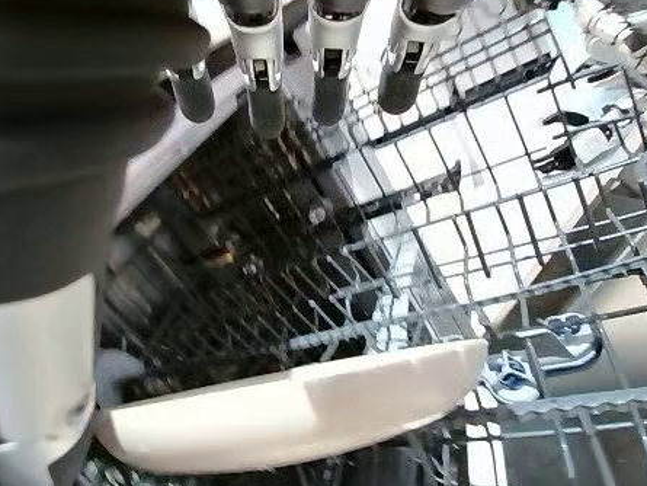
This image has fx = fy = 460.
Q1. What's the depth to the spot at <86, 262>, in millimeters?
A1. 65 mm.

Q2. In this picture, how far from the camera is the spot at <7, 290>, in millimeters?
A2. 59 mm.

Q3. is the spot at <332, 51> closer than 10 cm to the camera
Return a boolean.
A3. False

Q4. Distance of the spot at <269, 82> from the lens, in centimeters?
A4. 16.3 cm.

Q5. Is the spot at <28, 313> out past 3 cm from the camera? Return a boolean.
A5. True

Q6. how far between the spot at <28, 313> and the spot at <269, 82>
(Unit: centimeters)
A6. 12.4 cm.

